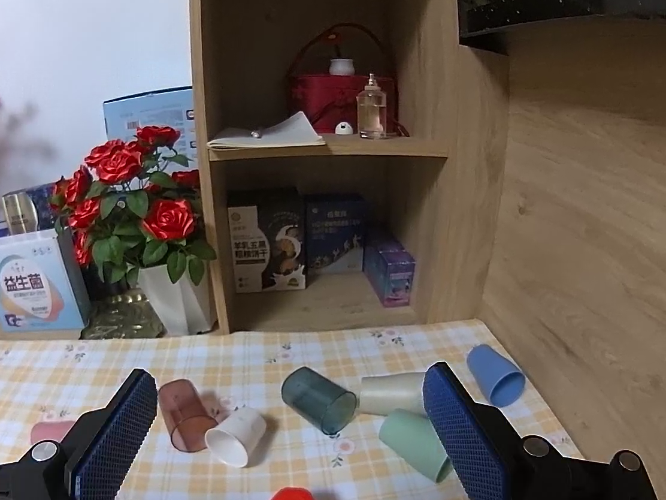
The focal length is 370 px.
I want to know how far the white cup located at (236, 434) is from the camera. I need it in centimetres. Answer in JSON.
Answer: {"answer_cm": 42.5}
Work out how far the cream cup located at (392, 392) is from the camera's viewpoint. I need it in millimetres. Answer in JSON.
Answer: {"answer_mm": 485}
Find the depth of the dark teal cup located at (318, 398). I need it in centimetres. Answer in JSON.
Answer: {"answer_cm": 47.6}
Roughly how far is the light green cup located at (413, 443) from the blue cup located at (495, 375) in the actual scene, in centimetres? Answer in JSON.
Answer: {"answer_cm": 18.9}
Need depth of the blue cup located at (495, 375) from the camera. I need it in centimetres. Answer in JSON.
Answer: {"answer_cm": 48.9}
